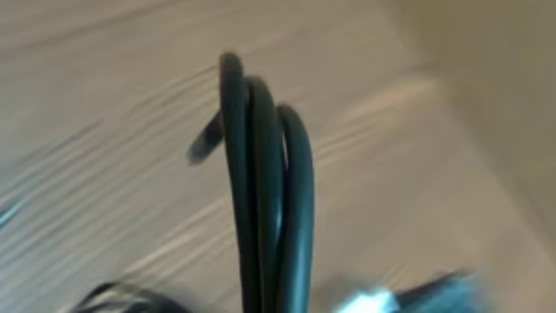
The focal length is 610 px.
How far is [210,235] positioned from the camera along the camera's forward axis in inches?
22.44

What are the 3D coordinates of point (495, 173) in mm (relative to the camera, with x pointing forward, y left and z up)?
(879, -315, -24)

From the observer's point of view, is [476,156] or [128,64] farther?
[476,156]

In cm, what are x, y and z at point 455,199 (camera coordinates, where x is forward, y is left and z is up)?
(80.2, -23.5, -5.7)

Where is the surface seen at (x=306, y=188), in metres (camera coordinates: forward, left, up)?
(0.099, -0.005, -0.005)

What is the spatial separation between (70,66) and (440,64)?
52.8cm

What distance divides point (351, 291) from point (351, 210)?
0.302 feet

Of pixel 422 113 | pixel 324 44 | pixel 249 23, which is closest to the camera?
pixel 249 23

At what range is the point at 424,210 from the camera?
29.78 inches

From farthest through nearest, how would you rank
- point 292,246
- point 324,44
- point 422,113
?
point 422,113 → point 324,44 → point 292,246

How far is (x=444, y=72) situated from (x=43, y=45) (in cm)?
55.4

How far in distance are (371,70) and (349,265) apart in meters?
0.279

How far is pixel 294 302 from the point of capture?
0.292ft

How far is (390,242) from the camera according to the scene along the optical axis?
70.3 centimetres

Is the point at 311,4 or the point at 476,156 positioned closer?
the point at 311,4

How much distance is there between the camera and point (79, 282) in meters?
0.486

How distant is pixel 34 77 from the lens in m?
0.529

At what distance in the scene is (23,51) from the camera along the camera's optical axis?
532 millimetres

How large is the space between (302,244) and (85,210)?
0.448 metres

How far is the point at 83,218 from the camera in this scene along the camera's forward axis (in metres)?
0.508

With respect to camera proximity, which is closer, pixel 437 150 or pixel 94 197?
pixel 94 197

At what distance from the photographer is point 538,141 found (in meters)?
0.825

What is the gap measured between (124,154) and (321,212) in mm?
223
